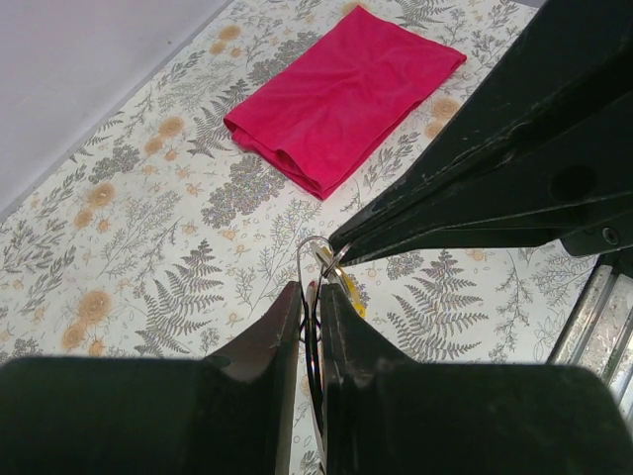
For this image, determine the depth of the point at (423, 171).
Approximately 0.11 m.

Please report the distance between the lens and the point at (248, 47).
Approximately 0.64 m.

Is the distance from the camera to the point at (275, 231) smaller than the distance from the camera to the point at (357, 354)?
Nope.

